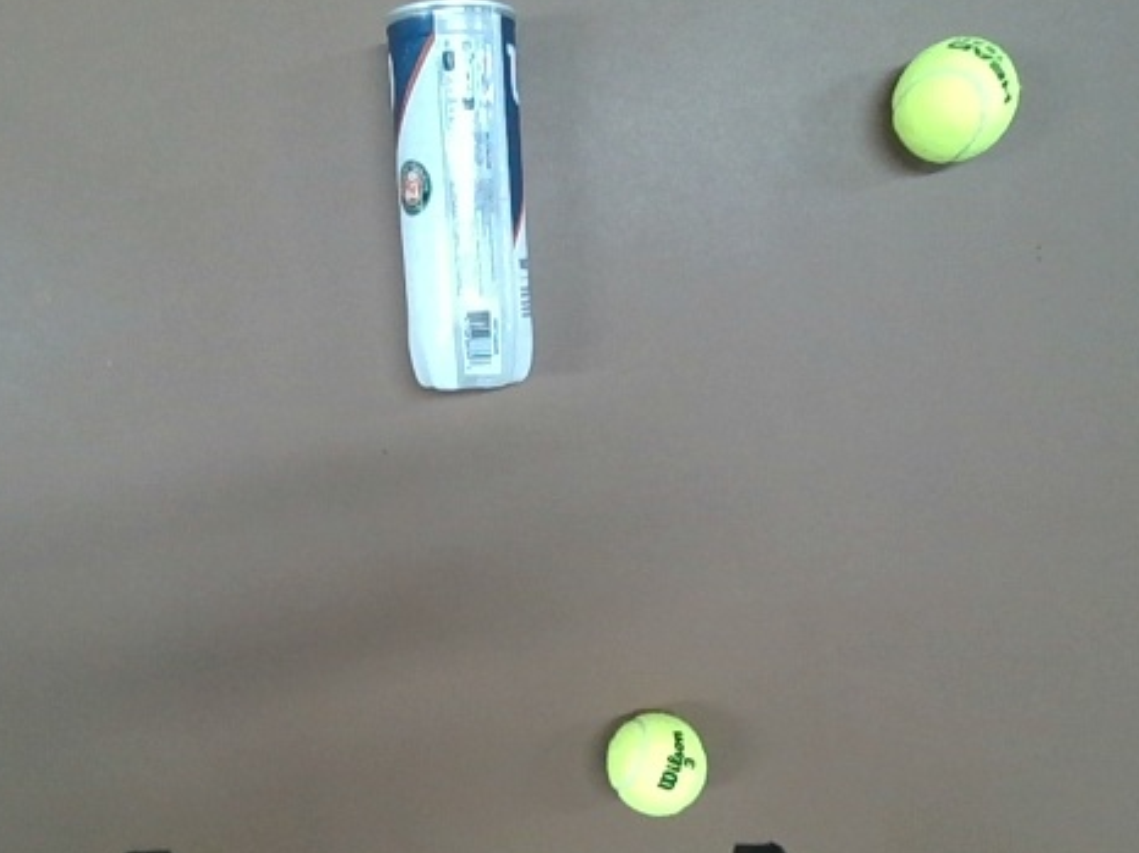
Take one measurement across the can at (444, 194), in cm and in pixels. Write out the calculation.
Physical size ≈ 7.1 cm
Edges: (400, 197), (522, 189)
Size in the image = √((522 - 400)² + (197 - 189)²) = 122 px
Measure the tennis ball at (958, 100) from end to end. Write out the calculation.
Physical size ≈ 6.7 cm
Edges: (893, 100), (1018, 100)
Size in the image = 1018 - 893 = 125 px
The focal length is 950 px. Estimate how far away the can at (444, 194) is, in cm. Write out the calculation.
Distance from the camera = focal length × physical size / size in the image = 950 × 7.1 / 122 = 55.3 cm
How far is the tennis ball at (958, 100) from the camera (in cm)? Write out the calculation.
Distance from the camera = focal length × physical size / size in the image = 950 × 6.7 / 125 = 50.9 cm
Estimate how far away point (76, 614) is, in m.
0.67
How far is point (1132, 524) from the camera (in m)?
0.63
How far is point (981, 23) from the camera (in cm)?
55.9
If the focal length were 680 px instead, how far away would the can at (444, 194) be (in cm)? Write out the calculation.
Distance from the camera = focal length × physical size / size in the image = 680 × 7.1 / 122 = 39.6 cm
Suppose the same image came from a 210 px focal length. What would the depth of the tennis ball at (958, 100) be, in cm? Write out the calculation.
Distance from the camera = focal length × physical size / size in the image = 210 × 6.7 / 125 = 11.3 cm
